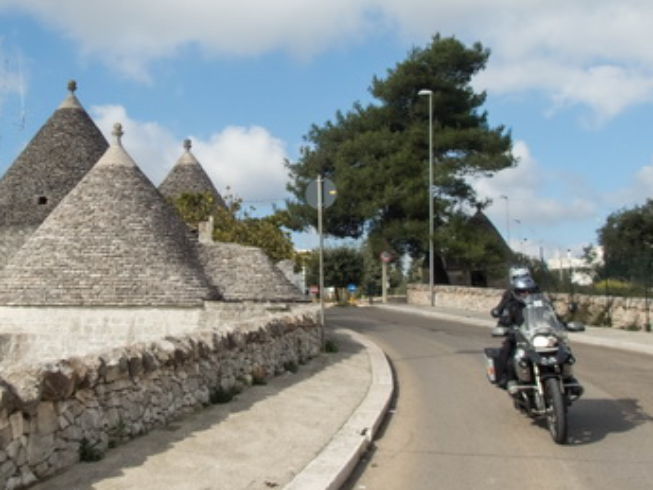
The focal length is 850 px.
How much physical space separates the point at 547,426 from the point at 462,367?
6549 millimetres

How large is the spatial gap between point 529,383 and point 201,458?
3962mm

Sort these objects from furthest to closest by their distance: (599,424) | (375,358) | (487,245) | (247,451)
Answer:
(487,245) → (375,358) → (599,424) → (247,451)

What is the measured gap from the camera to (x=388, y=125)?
52.7 m

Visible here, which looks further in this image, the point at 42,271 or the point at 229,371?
the point at 42,271

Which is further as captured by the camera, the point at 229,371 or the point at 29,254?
the point at 29,254

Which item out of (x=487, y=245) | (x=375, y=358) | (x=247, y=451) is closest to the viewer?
(x=247, y=451)

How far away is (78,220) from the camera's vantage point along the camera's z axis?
2157cm

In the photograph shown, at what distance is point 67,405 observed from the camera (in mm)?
6369

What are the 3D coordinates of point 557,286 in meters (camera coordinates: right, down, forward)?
(7.90, 1.38, 30.20)

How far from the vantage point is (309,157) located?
5672cm

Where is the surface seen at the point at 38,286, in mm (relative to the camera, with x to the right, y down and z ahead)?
(-7007, 1023, 20403)

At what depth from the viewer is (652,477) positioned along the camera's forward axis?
715cm

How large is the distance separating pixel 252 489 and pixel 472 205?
152 ft

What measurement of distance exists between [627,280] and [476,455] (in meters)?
19.4

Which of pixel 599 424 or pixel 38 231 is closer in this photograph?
pixel 599 424

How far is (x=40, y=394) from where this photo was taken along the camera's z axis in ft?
19.4

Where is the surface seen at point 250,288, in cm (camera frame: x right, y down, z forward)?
(-214, 121, 2398)

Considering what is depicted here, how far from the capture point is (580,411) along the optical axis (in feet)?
34.8

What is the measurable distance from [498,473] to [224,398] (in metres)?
3.71

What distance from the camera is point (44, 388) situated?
19.7 ft

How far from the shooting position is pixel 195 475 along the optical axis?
249 inches

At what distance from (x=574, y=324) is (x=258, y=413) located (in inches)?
141
